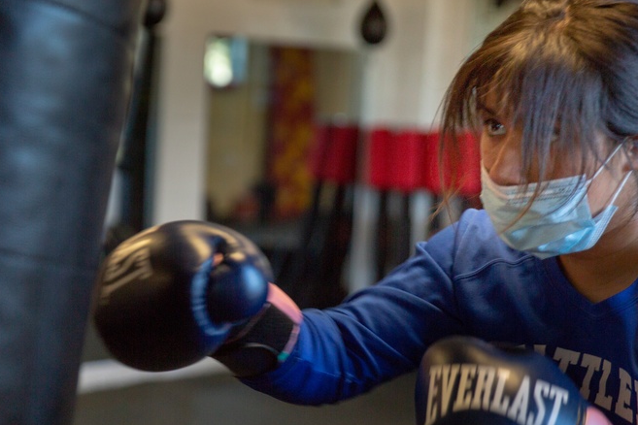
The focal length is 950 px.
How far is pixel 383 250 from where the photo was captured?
15.6 feet

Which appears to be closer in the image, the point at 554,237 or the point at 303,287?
the point at 554,237

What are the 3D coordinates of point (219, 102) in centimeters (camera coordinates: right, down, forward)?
(-48, -53, 459)

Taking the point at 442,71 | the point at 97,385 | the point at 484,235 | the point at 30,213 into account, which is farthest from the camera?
the point at 442,71

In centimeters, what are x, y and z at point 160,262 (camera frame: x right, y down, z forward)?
(-18, 6, 105)

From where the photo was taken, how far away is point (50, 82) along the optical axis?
104 cm

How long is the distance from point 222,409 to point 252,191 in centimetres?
119

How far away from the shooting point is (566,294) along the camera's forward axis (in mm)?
1191

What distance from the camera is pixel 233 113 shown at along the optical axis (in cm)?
463

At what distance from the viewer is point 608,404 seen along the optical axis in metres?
1.13

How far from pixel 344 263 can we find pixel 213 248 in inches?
155

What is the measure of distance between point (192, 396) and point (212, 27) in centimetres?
171

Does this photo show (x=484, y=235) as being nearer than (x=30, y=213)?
No

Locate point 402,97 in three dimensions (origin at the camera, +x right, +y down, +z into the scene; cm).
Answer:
(44, -61, 511)

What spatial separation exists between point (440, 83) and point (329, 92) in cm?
61

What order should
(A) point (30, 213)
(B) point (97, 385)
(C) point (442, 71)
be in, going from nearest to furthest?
(A) point (30, 213) < (B) point (97, 385) < (C) point (442, 71)

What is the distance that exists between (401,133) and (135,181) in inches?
48.4

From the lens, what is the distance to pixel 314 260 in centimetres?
492

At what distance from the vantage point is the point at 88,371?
4.26 metres

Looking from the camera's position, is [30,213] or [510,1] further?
[510,1]

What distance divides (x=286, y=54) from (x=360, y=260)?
1172 mm

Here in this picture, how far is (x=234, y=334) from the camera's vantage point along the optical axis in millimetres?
1143

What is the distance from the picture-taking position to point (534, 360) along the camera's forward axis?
991 mm
